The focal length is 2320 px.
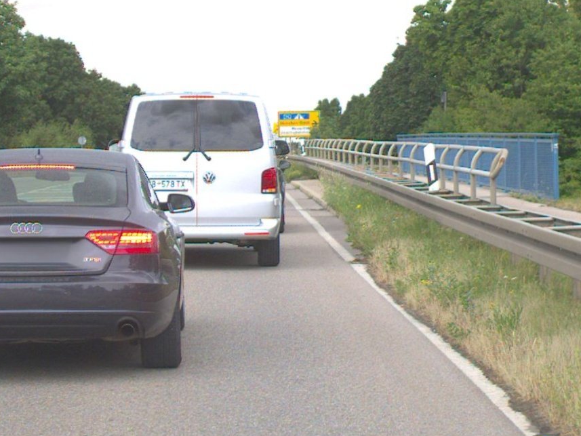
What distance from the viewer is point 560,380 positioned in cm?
1298

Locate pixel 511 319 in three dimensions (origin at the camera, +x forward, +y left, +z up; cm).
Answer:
(1620, -154, -70)

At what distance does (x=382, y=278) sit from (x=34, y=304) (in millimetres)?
10697

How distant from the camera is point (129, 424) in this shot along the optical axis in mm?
12116

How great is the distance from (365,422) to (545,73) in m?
66.3

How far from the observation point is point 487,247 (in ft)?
78.2

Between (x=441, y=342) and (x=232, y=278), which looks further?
(x=232, y=278)

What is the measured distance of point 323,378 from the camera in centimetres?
1427

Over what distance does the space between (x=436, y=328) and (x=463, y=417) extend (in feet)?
17.8

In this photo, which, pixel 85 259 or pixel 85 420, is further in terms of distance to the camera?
pixel 85 259

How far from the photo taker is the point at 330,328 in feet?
58.9

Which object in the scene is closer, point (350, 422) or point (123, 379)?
point (350, 422)

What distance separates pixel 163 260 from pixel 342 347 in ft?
8.36

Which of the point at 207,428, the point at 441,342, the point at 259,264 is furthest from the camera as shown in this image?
the point at 259,264

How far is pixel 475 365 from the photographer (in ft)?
49.2

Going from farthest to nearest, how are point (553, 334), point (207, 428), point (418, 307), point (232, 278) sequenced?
point (232, 278)
point (418, 307)
point (553, 334)
point (207, 428)

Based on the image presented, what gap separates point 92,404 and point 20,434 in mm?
1272

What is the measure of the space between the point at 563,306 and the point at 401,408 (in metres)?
4.24

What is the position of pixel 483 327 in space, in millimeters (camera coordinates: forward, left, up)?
(16574, -1370, -770)

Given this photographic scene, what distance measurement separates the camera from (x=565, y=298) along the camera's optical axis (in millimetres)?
17760

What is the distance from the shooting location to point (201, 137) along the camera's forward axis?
83.3ft

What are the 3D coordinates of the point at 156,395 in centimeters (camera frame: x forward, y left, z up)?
(1343, 77, -102)

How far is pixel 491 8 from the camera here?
78182 mm
